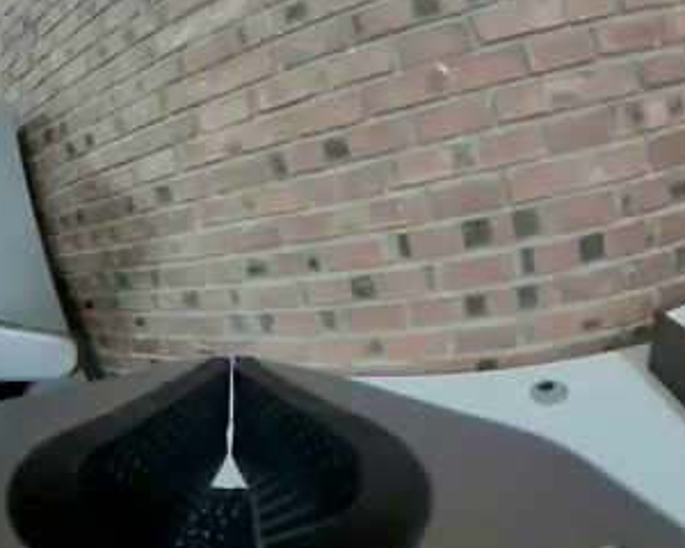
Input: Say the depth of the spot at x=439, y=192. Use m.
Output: It's roughly 0.533 metres from the lens.
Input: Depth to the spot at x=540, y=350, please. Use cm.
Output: Close to 59.6 centimetres.
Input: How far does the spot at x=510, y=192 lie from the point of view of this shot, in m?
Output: Looks like 0.516 metres.
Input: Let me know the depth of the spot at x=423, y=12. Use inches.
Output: Approximately 17.0 inches.
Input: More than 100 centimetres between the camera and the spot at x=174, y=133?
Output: No.
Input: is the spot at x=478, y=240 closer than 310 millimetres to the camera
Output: No.
